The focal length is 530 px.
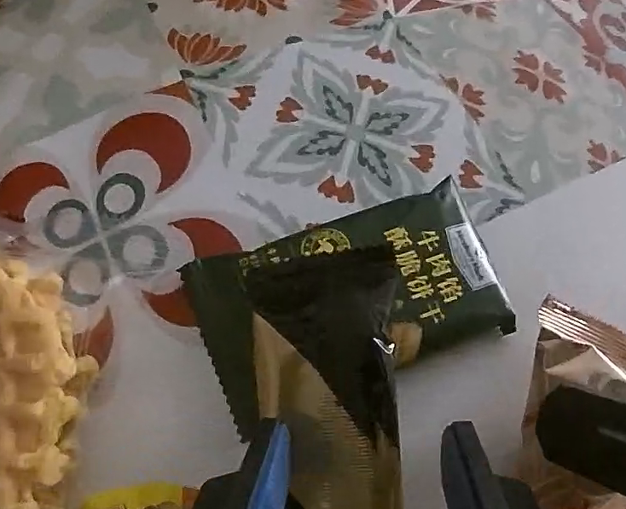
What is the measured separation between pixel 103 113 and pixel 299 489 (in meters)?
0.143

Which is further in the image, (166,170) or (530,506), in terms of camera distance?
(166,170)

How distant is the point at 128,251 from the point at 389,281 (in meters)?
0.080

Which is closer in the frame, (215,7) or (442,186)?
(442,186)

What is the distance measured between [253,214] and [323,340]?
5.5 centimetres

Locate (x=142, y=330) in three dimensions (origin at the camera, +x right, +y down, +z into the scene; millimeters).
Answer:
(-50, 21, 146)

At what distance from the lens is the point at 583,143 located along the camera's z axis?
190 millimetres

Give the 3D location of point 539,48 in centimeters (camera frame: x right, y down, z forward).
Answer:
(10.0, -9.7, 21.0)

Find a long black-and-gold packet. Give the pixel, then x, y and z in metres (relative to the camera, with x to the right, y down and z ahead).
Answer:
[329, 441], at (0.004, 0.044, 0.120)

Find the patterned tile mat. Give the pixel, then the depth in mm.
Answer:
(372,66), 194 mm

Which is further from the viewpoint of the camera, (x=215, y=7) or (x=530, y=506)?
(x=215, y=7)

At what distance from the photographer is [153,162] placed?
16.9 cm

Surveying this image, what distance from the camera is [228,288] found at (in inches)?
5.80

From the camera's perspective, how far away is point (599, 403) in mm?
94

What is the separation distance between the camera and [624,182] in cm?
18.4

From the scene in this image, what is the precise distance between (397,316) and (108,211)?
0.317 ft

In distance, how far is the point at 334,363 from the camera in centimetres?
12.4

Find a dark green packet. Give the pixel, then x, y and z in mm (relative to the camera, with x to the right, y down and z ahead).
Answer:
(440,270), at (36, 4, 146)

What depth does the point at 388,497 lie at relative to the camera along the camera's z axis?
0.384 ft

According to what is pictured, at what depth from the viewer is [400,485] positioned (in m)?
0.120
